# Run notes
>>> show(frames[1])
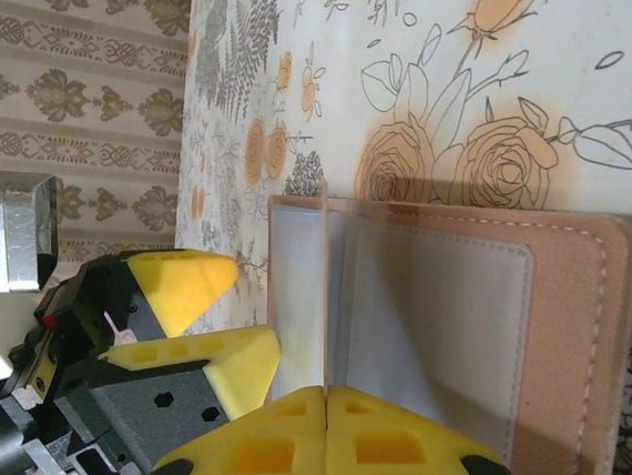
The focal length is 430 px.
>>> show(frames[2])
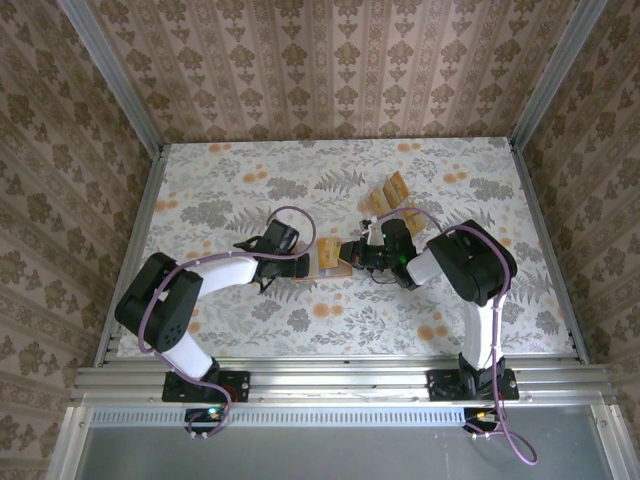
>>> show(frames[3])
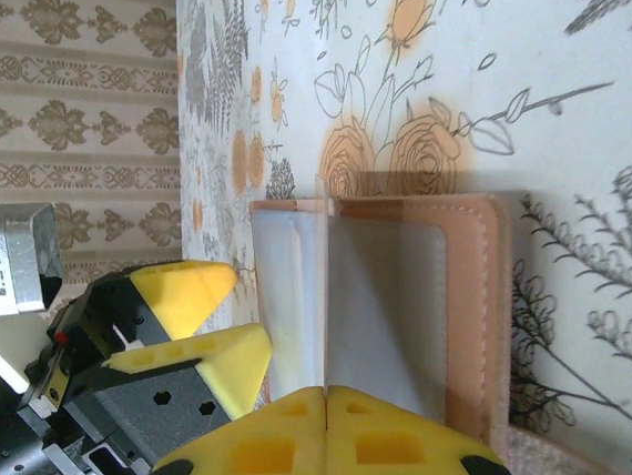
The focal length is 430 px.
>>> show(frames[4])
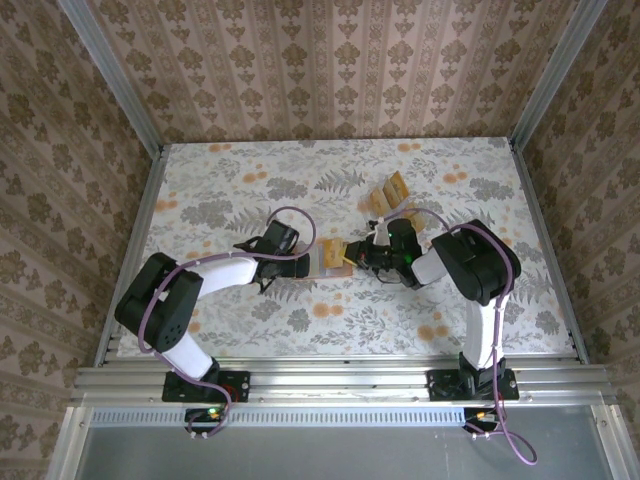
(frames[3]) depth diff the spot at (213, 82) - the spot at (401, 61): 0.24 metres
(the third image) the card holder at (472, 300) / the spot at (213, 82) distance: 0.32 metres
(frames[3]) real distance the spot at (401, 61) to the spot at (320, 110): 0.05 metres
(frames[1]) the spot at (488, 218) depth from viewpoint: 0.08 metres
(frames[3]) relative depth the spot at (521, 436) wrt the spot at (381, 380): -0.03 metres
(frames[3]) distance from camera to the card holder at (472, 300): 0.08 metres
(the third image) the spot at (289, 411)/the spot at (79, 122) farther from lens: the spot at (79, 122)
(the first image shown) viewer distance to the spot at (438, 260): 0.10 metres
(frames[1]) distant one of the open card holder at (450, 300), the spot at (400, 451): the open card holder at (450, 300)
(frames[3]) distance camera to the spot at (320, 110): 0.15 metres
